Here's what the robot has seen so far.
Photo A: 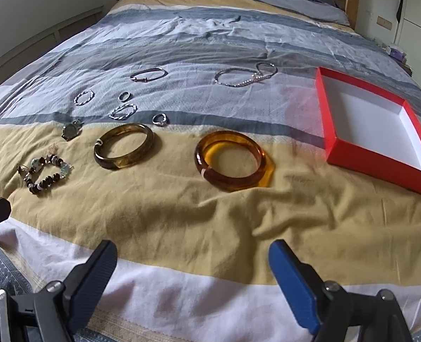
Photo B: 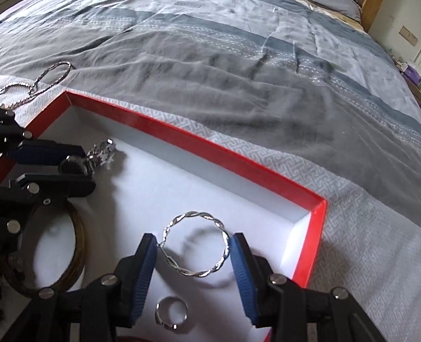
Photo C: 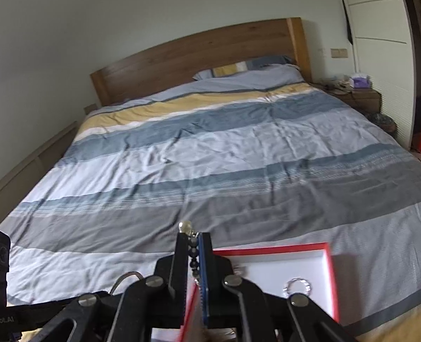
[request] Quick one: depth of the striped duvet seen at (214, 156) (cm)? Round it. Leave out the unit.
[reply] 70
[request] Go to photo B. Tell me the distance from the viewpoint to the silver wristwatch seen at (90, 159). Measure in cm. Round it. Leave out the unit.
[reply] 14
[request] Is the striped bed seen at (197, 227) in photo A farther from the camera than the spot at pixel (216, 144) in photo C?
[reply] nope
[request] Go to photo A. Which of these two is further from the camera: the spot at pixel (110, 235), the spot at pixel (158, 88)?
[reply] spot at pixel (158, 88)
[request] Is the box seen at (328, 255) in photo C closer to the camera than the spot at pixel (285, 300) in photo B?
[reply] nope
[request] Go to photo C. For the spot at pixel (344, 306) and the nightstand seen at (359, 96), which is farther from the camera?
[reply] nightstand seen at (359, 96)
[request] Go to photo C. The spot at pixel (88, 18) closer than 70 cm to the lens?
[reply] nope
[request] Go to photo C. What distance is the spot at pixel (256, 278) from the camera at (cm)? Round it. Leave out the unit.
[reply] 31
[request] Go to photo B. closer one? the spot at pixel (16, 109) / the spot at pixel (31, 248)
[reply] spot at pixel (31, 248)
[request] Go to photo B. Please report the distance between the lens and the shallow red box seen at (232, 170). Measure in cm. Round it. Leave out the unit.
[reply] 13
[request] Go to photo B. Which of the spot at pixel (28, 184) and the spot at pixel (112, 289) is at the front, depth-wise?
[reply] spot at pixel (112, 289)
